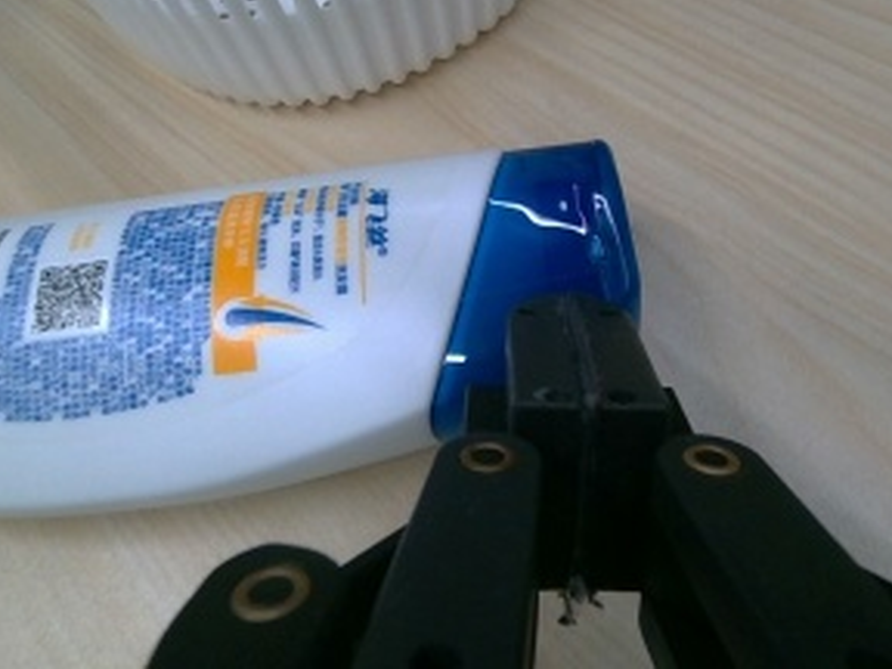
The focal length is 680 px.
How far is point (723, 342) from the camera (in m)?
0.14
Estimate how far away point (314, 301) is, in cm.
11.3
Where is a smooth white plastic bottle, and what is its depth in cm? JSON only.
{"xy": [147, 351], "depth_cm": 11.1}
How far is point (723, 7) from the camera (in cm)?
18.6
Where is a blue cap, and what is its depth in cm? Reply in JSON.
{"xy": [552, 249], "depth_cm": 9.6}
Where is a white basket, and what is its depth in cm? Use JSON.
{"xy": [289, 13], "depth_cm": 15.4}
